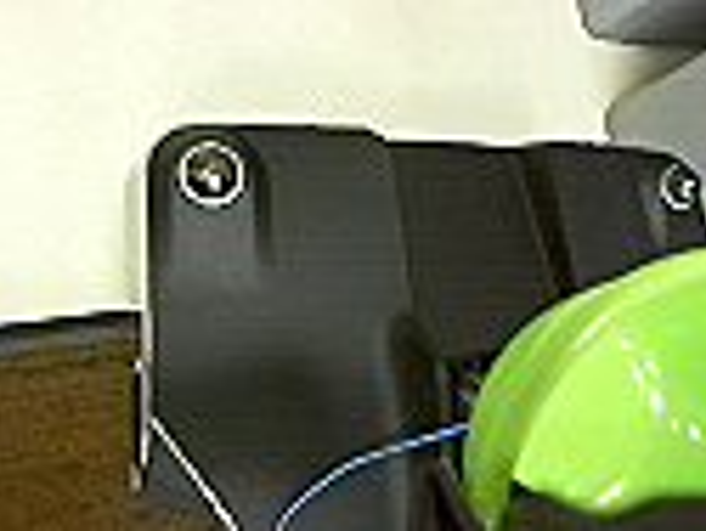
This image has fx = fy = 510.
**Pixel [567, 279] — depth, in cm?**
53.9 centimeters

